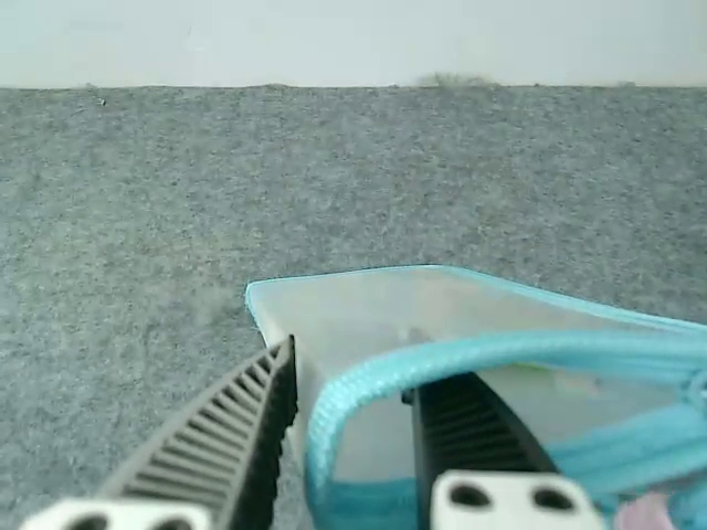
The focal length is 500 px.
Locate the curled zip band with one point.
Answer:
(333, 410)

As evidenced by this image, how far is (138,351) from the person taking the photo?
0.925 ft

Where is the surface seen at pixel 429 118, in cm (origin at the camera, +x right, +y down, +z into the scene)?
(6.3, -12.3, 41.2)

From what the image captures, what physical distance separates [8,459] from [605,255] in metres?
0.36

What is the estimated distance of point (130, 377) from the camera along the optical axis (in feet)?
0.89

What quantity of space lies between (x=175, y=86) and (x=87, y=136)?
88 millimetres

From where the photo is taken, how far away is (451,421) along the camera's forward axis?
9.8cm

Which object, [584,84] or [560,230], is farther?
[584,84]

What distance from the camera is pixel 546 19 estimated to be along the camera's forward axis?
39.3 cm

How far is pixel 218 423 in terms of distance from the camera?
9.5 centimetres

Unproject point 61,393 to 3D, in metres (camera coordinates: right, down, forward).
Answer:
(-0.155, 0.067, 0.267)

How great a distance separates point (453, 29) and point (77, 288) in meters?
0.34

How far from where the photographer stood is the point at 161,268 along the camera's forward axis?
12.56 inches

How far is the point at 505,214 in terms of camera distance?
13.55 inches

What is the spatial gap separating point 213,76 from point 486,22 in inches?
9.20

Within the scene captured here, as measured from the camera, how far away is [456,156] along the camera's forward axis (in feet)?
1.26

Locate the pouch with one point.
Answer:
(442, 310)

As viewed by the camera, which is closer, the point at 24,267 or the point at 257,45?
the point at 24,267

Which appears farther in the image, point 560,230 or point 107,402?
point 560,230
